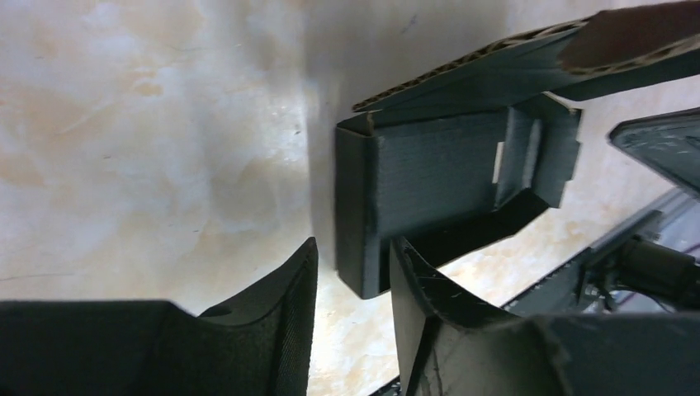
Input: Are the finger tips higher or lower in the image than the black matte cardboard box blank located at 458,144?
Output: Lower
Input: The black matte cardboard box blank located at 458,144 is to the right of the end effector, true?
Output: Yes
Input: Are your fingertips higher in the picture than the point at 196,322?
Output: Yes
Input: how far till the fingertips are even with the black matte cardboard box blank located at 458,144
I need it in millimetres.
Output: 74 millimetres
